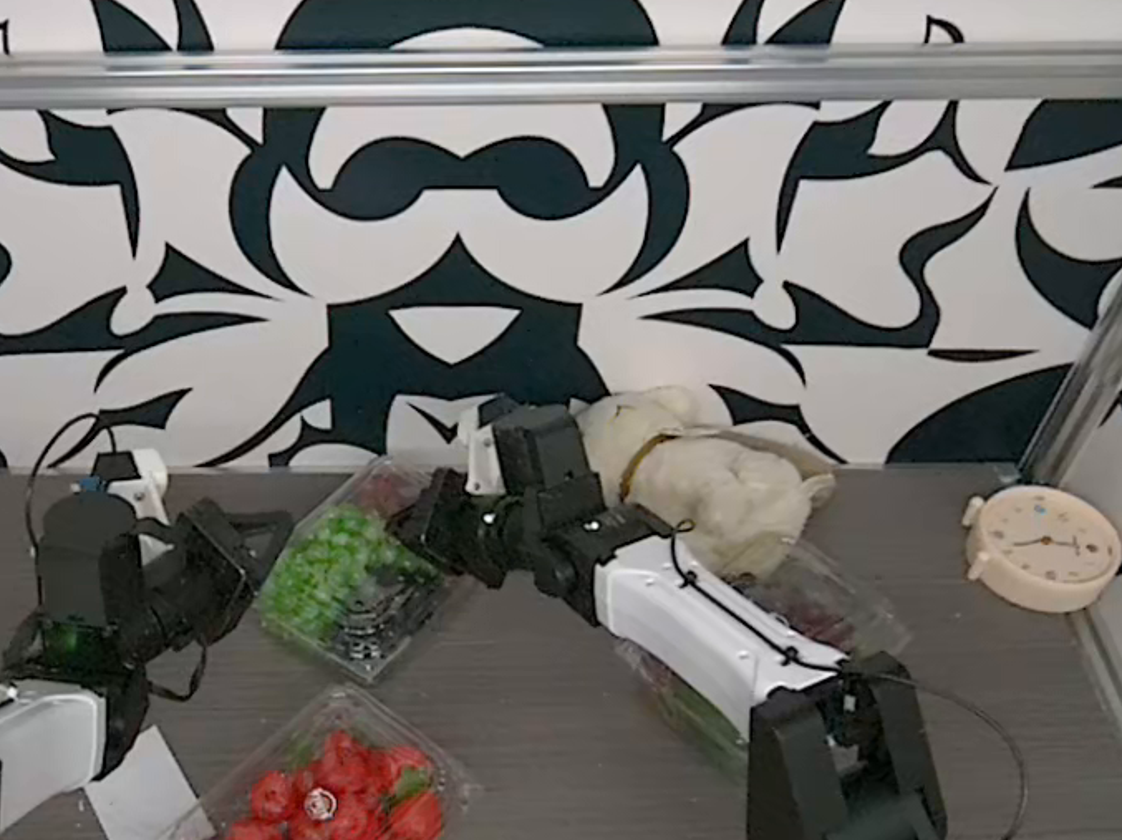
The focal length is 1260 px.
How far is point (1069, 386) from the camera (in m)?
1.19
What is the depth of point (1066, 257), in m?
1.10
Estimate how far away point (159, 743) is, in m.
1.03
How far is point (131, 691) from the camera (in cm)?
76.6
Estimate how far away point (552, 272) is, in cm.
110.6
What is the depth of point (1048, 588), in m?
1.12
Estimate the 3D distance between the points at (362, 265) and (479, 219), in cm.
11.0
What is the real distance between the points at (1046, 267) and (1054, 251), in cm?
1.5
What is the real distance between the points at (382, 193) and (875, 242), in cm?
42.8
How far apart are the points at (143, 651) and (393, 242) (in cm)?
45.8
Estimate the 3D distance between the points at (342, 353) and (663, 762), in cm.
47.1
